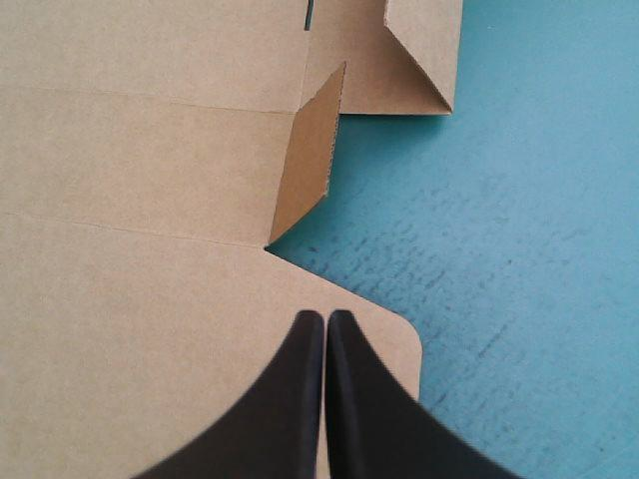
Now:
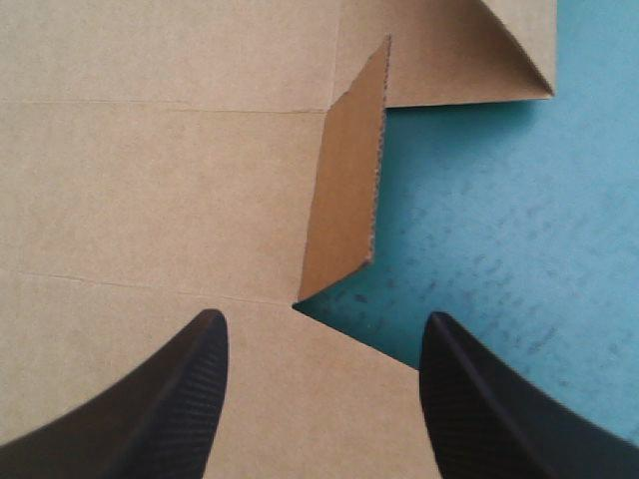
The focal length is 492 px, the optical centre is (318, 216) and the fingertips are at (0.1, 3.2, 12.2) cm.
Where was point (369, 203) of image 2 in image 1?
[326, 162]
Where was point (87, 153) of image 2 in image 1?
[102, 131]
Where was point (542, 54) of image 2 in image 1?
[444, 83]
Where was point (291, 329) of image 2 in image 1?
[261, 264]
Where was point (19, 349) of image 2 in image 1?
[39, 279]
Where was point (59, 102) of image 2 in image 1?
[78, 90]
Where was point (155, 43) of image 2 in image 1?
[162, 51]
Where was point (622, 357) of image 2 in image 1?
[487, 290]
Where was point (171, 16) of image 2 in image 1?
[176, 32]
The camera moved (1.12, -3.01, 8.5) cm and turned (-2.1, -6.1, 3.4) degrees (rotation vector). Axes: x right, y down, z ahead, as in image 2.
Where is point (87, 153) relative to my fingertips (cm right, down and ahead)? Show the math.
Match in image 1: (102, 131)
Lens distortion: small
Without the rotation = (102, 131) rotated by (2.1, 6.1, -3.4) degrees = (156, 127)
Shift in x = 156 - 87 = 69 px
Pixels from centre = 156 - 318 = -162 px
Depth = (focal length * move right - pixels from centre * move ahead) / shift = (492 * 1.12 - (-162) * 8.5) / 69 = (551.04 - (-1377)) / 69 = 1928.04 / 69 = 27.9 cm
Right of the camera = (x - centre x) * depth / focal length = (87 - 318) * 27.9 / 492 = -13.1 cm
Down from the camera = (y - centre y) * depth / focal length = (153 - 216) * 27.9 / 492 = -3.6 cm
Offset = (right, down, depth) - fingertips = (-13.1, -3.6, 27.9) - (0.1, 3.2, 12.2) = (-13.2, -6.8, 15.7) cm
Between the fingers? no
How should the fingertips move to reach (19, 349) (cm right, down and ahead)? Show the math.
Match in image 1: (39, 279)
Lens distortion: small
Without the rotation = (39, 279) rotated by (2.1, 6.1, -3.4) degrees = (109, 272)
Shift in x = 109 - 19 = 90 px
Pixels from centre = 109 - 318 = -209 px
Depth = (focal length * move right - pixels from centre * move ahead) / shift = (492 * 1.12 - (-209) * 8.5) / 90 = (551.04 - (-1776.5)) / 90 = 2327.54 / 90 = 25.9 cm
Right of the camera ≈ -15.5 cm
Down from the camera ≈ 7.0 cm
Offset = (right, down, depth) - fingertips = (-15.5, 7.0, 25.9) - (0.1, 3.2, 12.2) = (-15.6, 3.8, 13.7) cm
Between the fingers? no
